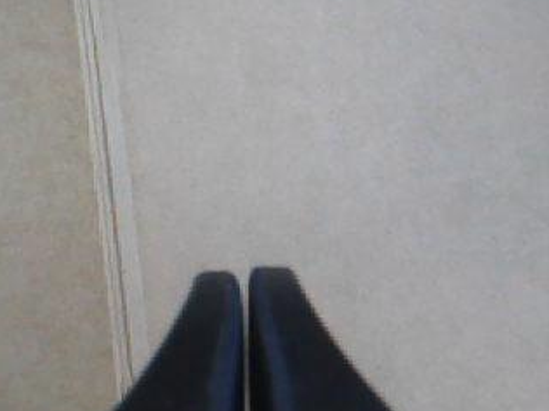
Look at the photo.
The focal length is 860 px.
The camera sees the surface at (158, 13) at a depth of 24.5 centimetres.
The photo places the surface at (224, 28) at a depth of 24.6 centimetres.
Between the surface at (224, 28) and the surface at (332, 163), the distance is 5.0 centimetres.
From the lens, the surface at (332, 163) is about 24.8 centimetres away.
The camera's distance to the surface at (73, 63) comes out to 24.4 centimetres.
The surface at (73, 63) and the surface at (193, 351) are 16.7 centimetres apart.
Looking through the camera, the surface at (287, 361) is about 9.3 centimetres away.
